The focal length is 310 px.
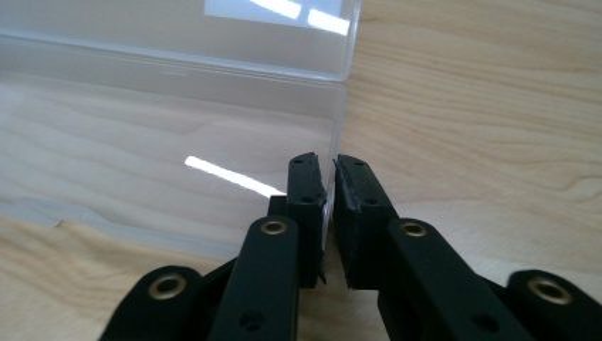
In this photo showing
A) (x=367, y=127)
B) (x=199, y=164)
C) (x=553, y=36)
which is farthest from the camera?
(x=553, y=36)

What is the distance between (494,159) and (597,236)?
4.3 cm

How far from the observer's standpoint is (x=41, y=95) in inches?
5.09

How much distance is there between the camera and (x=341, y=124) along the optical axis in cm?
12.5

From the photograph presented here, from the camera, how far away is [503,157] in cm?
12.9

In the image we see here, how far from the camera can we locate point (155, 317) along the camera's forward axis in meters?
0.050

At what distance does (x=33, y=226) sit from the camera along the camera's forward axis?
0.361 feet

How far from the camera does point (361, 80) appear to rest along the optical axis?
0.149 m

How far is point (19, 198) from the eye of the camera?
0.378 ft

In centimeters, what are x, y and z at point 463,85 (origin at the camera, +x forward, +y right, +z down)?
(14.9, 7.9, -4.1)

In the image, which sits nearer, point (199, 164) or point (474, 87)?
point (199, 164)

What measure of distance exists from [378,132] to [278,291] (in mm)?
97

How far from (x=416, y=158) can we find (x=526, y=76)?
8.1cm

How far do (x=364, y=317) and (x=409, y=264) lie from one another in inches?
1.89

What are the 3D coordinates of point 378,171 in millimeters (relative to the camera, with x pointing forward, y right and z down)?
(125, 31, 0)

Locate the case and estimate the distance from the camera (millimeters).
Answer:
[178,142], 113 millimeters

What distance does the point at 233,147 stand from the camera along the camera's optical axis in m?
0.113

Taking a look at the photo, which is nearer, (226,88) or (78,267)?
(78,267)
